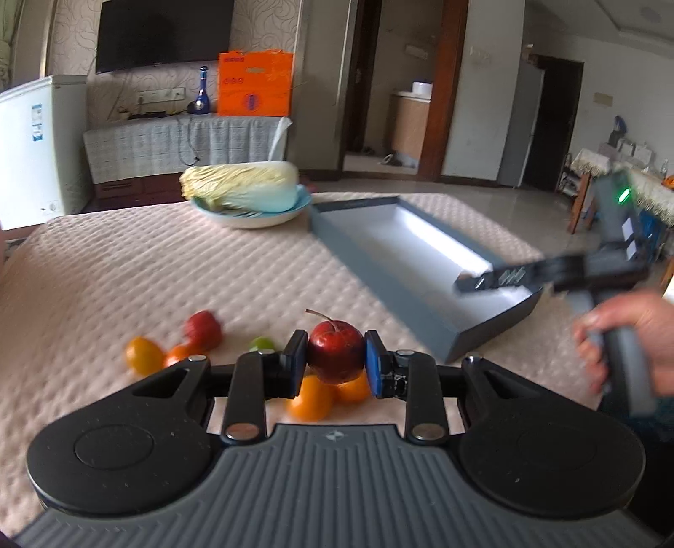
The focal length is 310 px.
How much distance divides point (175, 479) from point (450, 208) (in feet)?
2.29

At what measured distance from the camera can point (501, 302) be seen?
36.1 centimetres

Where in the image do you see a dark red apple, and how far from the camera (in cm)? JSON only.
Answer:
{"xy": [335, 356], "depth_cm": 13.8}

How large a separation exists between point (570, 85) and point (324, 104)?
3579 mm

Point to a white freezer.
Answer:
(30, 139)

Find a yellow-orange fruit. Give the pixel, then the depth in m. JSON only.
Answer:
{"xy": [144, 356], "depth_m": 0.205}

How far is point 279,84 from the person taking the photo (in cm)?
149.1

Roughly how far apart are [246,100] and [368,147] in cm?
227.4

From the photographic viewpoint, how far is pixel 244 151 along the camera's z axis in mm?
1653

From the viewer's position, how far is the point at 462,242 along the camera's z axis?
17.03 inches

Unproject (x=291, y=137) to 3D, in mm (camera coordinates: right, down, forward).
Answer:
(-312, -894, 2073)

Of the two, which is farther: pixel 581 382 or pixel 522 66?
pixel 522 66

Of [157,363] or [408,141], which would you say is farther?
[408,141]

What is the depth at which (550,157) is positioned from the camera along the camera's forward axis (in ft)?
10.81

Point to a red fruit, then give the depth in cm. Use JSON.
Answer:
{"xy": [203, 330], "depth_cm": 24.2}

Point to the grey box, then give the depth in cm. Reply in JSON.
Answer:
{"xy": [379, 270], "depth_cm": 33.2}

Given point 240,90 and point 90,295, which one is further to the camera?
point 240,90

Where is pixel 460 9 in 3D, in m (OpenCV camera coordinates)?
(1.060, -2.175, 1.850)

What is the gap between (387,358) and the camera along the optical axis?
0.11 m

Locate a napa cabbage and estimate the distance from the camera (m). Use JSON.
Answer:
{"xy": [242, 192], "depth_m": 0.466}

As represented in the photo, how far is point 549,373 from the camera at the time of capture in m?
0.26

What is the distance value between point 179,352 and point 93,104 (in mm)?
2239

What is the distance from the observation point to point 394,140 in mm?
3398
